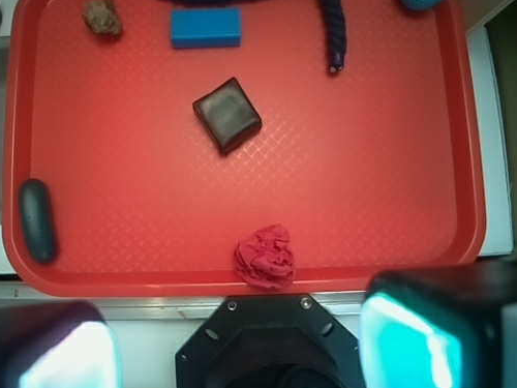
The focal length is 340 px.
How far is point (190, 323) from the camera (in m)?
0.27
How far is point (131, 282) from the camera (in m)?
0.27
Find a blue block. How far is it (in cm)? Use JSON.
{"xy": [204, 27], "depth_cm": 28.3}
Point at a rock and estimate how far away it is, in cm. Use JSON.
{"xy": [102, 16], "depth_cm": 27.1}
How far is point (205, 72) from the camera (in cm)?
29.1
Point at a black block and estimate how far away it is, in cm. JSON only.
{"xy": [227, 113], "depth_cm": 26.4}
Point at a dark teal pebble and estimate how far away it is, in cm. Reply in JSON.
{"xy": [36, 218], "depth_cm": 26.3}
